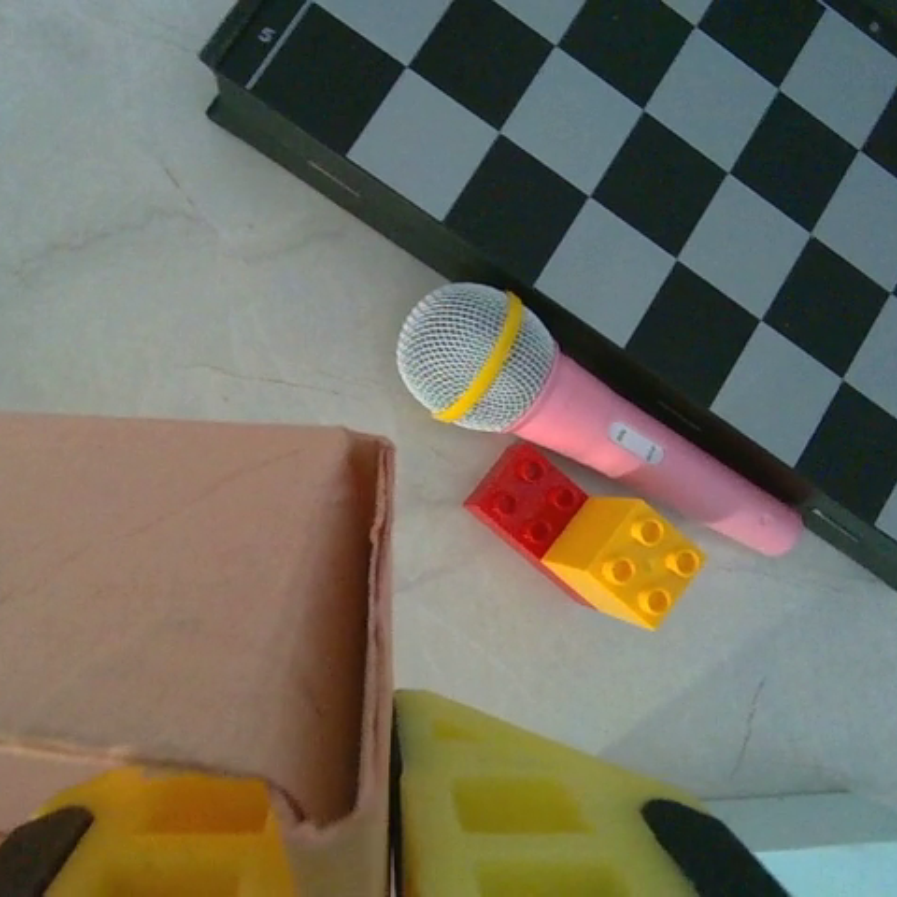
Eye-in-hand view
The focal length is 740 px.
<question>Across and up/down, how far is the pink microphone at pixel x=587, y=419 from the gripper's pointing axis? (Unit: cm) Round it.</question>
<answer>right 8cm, down 3cm</answer>
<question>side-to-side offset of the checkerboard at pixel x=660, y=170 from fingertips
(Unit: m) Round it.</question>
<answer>right 0.11m</answer>
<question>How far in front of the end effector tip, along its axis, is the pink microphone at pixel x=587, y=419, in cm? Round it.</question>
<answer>about 17cm</answer>
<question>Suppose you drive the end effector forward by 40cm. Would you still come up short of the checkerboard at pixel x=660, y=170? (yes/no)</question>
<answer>no</answer>
